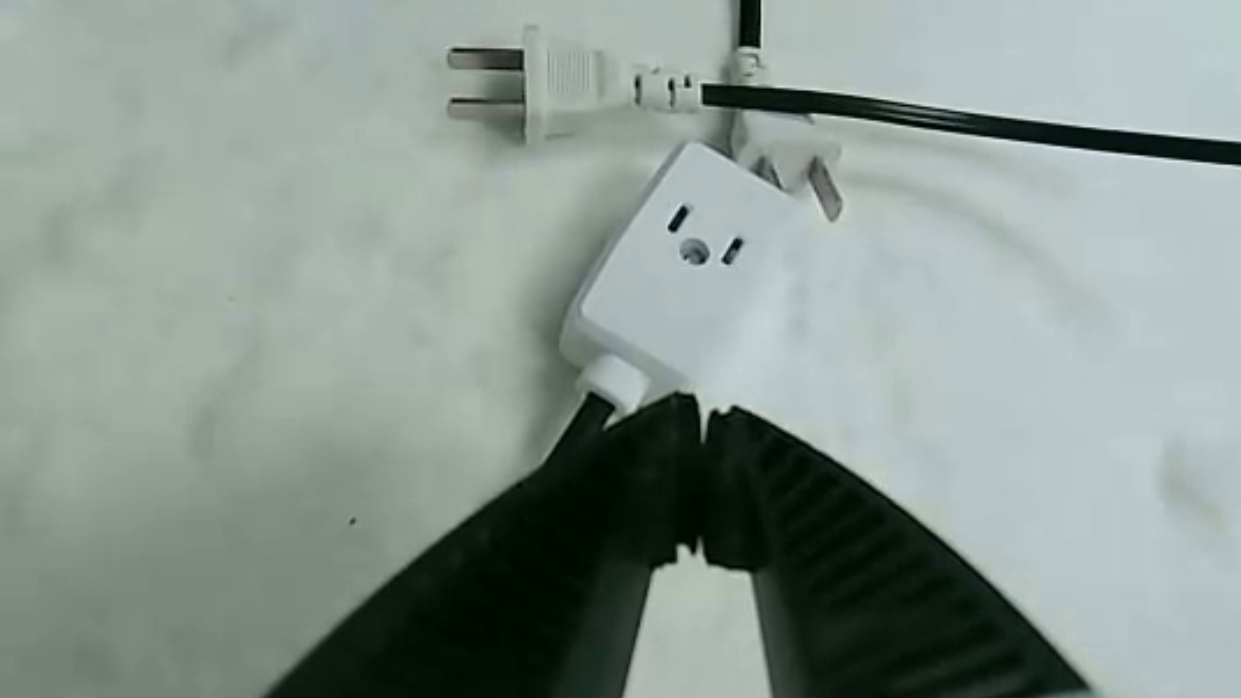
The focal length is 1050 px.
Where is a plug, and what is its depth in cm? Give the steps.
Pixel: (673, 288)
Endpoints: (609, 246), (741, 328)
Span in the image = sqrt((741 - 609)**2 + (328 - 246)**2) = 155 px
Physical span ~ 3.1 cm
Depth = focal length * physical span / span in the image = 1050 * 3.1 / 155 = 21.0 cm
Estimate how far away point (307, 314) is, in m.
0.212
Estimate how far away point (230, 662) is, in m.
0.175
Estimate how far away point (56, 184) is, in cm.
20.9
